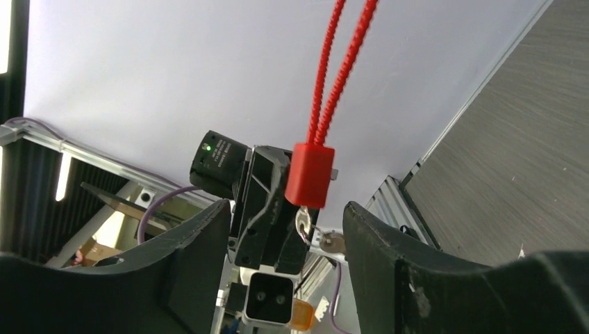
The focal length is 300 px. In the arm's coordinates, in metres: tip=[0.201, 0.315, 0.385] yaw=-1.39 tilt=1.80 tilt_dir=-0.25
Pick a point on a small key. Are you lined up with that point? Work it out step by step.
Small key: at (332, 245)
Where the gripper would land if it went straight down: (289, 209)
Offset right in the image ≈ -0.170 m (measured parallel to the ground, though from here the point appears right of the landing spot)
Offset up in the image ≈ 0.290 m (measured parallel to the ground, though from here the point appears below the landing spot)
Image right, in the arm's axes = (cos(yaw), sin(yaw)) = (cos(-1.39), sin(-1.39)) = (0.180, -0.984)
Image up, in the arm's axes = (-sin(yaw), cos(yaw)) = (0.984, 0.180)
Move = offset right × image right + offset up × image up = -0.170 × (0.180, -0.984) + 0.290 × (0.984, 0.180) = (0.255, 0.219) m
New position = tip + move = (0.201, 0.315) + (0.255, 0.219) = (0.456, 0.534) m
Distance to move = √(0.255² + 0.219²) = 0.336 m
Lined up (within 0.02 m)? 0.336 ≥ 0.02, so no
